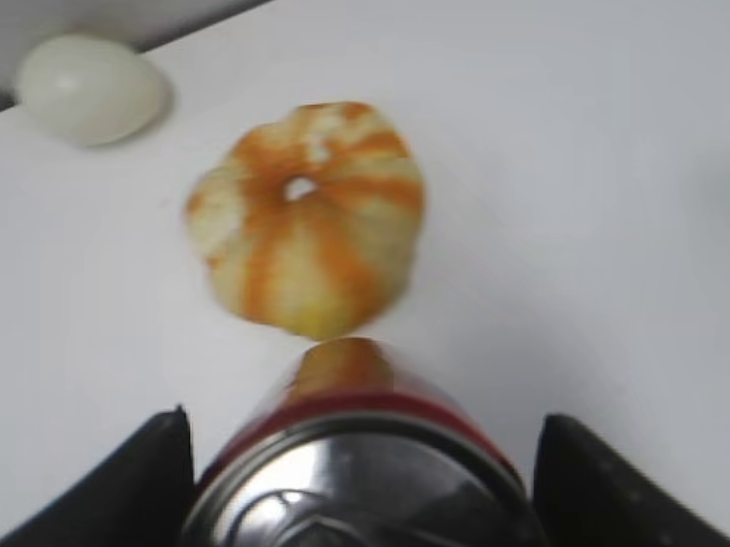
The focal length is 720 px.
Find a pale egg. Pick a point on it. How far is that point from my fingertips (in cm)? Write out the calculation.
Where the fingertips would meet: pixel (360, 466), depth ~ 12.0 cm
Pale egg: pixel (89, 89), depth ~ 31.0 cm
Forward = object depth - fingertip depth = 31.0 - 12.0 = 19.0 cm
Right of the fingertips ~ -11.2 cm
Down from the fingertips ~ -11.1 cm
Straight-line distance = sqrt(forward**2 + right**2 + down**2) = sqrt(19.0**2 + (-11.2)**2 + (-11.1)**2) = 24.7 cm
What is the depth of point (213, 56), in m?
0.348
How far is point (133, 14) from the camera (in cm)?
32.8
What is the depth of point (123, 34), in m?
0.338
